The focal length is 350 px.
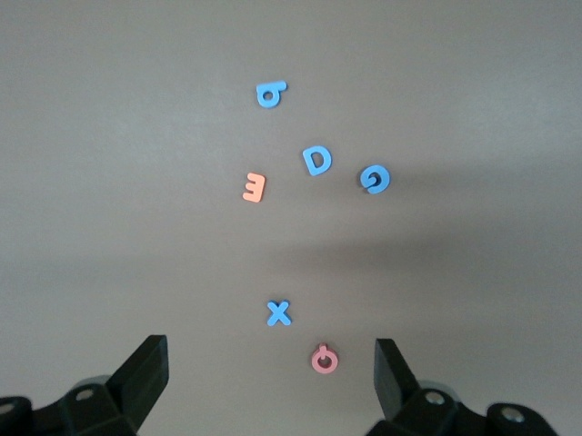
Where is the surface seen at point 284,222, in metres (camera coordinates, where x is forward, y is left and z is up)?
(0.424, 0.012, 0.000)

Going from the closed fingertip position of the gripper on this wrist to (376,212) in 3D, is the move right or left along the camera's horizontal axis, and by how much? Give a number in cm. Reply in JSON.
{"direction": "right", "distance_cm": 10.9}

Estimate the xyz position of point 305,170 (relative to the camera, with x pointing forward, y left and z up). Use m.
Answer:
(0.412, -0.013, 0.060)

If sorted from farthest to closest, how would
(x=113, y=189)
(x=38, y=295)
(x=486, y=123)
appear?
(x=38, y=295) → (x=113, y=189) → (x=486, y=123)

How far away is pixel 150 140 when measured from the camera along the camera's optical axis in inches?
16.15

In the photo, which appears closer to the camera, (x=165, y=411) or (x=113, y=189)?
(x=113, y=189)

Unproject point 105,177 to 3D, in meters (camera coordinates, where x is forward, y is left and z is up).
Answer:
(0.420, 0.226, 0.053)

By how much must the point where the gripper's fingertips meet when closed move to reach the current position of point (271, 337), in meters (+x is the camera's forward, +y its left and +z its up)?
(0.289, 0.018, -0.086)

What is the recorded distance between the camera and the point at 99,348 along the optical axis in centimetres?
46.3

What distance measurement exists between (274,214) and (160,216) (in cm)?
13.8

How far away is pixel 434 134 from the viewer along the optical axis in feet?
1.31

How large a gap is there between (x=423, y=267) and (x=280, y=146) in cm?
22.6

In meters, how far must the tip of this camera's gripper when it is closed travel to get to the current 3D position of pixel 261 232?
0.27

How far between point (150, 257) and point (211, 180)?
0.411 ft

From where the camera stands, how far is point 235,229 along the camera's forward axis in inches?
16.83

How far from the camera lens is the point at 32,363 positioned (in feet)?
1.54

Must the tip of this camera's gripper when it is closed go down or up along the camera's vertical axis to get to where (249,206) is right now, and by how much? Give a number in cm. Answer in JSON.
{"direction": "up", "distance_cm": 8.1}

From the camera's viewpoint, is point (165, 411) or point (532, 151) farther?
point (165, 411)

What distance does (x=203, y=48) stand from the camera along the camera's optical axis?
1.279ft

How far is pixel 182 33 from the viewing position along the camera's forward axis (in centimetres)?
38.7

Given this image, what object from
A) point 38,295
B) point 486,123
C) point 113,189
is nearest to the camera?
point 486,123

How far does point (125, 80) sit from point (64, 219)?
0.610 ft

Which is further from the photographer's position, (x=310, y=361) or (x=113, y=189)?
(x=310, y=361)

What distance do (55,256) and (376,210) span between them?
0.40 meters

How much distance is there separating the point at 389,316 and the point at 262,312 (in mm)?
161

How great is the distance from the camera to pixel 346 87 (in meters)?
0.39

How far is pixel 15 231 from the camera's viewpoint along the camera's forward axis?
0.43 metres
